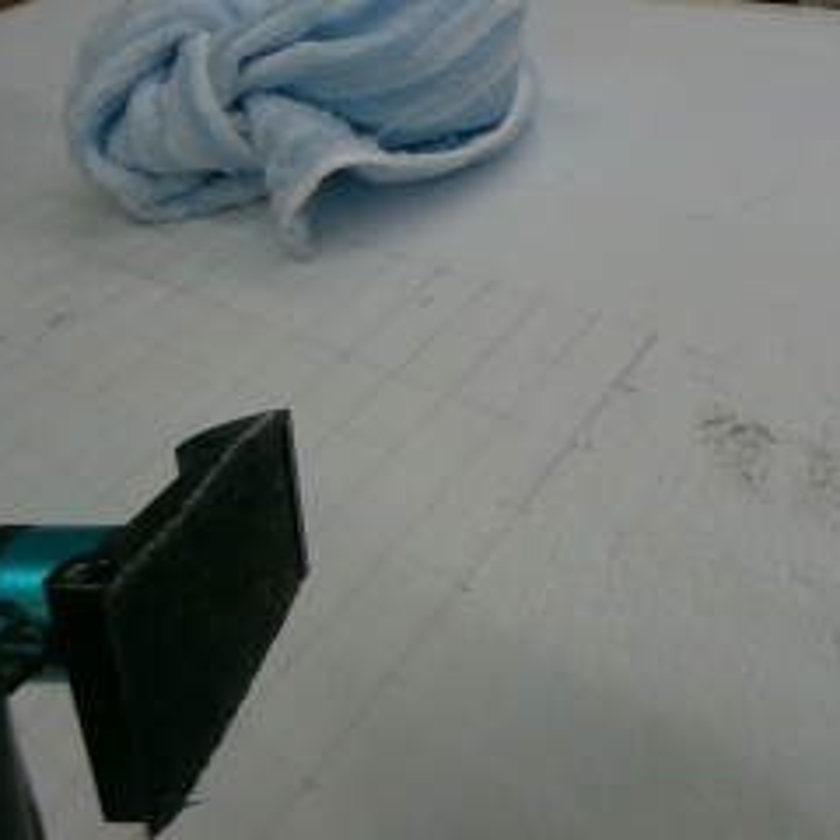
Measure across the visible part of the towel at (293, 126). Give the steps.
Real size: about 16.6 cm
Opposite edges: (68, 126), (523, 126)
Size in the image = 523 - 68 = 455 px
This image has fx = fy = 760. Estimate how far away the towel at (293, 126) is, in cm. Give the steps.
Distance from the camera = focal length * real size / size in the image = 760 * 16.6 / 455 = 27.7 cm
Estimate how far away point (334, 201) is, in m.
0.292
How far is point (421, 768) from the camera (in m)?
0.138
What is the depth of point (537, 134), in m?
0.314
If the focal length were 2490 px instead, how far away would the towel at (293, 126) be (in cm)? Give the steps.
Distance from the camera = focal length * real size / size in the image = 2490 * 16.6 / 455 = 90.8 cm
